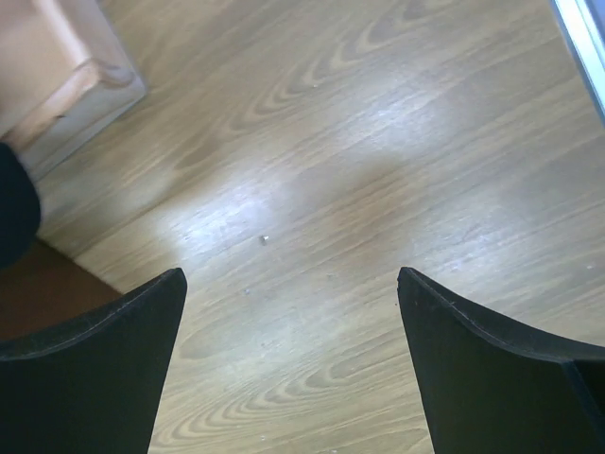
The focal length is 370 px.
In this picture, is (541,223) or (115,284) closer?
(541,223)

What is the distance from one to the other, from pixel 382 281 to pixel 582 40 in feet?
0.670

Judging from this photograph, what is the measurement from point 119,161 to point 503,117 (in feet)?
0.972

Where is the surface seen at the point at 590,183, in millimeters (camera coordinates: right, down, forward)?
(191, -31, 245)

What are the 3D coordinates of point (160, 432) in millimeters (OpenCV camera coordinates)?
(-140, 197, 355)

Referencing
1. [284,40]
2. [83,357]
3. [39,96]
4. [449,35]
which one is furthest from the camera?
[39,96]

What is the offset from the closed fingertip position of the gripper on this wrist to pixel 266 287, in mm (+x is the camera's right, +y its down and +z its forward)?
(-26, 28, 155)

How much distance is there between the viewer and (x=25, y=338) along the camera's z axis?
8.4 centimetres

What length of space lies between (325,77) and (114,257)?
0.775 feet

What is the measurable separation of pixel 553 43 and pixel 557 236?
0.418 feet

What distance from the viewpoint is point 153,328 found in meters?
0.118

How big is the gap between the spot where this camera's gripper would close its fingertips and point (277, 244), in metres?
0.148

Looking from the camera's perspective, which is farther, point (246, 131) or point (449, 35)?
point (246, 131)

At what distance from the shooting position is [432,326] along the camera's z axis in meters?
0.109

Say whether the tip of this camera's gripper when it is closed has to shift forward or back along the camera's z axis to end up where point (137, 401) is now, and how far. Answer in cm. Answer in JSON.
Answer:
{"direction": "back", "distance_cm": 4.2}

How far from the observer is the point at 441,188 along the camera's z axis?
0.264 meters

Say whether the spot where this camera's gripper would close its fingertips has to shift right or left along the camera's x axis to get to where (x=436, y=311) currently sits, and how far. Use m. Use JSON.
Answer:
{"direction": "right", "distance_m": 0.044}

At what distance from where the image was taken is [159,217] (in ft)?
1.023

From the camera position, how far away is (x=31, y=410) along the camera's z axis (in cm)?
6.7

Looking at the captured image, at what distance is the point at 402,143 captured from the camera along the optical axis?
26.4 centimetres

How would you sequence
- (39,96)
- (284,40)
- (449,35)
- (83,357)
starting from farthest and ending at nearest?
1. (39,96)
2. (284,40)
3. (449,35)
4. (83,357)

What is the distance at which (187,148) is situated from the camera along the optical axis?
0.295m

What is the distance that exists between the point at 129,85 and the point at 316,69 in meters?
0.138

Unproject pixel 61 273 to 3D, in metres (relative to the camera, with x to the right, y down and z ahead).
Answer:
(-0.211, 0.039, 0.318)

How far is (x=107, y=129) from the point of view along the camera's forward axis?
1.002 feet

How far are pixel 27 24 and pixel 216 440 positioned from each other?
395 millimetres

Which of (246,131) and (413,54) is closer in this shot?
(413,54)
